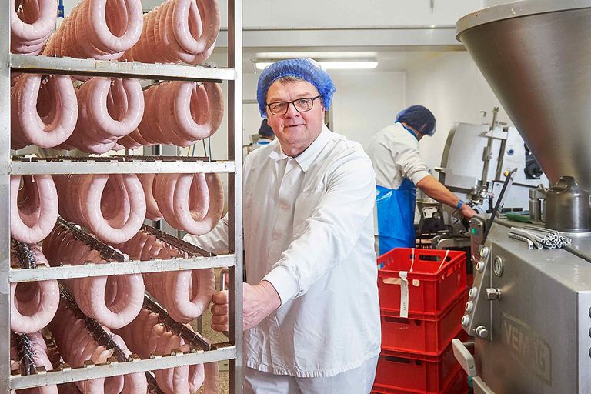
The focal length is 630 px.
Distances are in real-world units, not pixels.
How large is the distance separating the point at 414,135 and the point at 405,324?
1.90 m

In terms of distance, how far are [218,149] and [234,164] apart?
4.54 meters

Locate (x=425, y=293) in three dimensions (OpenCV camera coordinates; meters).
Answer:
(0.59, 0.44, 2.84)

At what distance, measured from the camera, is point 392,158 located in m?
4.34

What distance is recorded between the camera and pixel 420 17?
4641 mm

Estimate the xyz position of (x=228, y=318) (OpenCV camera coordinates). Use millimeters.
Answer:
(-130, 237, 1219)

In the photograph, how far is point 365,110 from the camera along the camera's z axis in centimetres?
941

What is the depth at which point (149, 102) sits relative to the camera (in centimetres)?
134

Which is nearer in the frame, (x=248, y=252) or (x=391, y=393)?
(x=248, y=252)

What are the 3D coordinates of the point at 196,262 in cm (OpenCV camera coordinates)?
(-18, 12, 114)

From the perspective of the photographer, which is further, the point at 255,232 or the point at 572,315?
the point at 255,232

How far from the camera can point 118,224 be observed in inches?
45.6

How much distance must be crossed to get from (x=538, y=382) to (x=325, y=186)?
0.78 meters

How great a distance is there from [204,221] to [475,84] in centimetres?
563

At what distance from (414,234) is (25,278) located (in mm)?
3725

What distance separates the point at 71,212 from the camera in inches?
50.5

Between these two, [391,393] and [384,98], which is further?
[384,98]

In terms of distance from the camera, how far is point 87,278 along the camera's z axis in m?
1.13

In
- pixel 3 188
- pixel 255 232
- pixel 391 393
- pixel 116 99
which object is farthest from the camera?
pixel 391 393

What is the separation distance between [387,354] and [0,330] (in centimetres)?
222

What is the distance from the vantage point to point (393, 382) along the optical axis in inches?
119

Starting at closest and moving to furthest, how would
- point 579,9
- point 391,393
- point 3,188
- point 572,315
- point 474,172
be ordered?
point 3,188 < point 572,315 < point 579,9 < point 391,393 < point 474,172

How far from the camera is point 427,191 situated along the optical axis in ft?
13.8
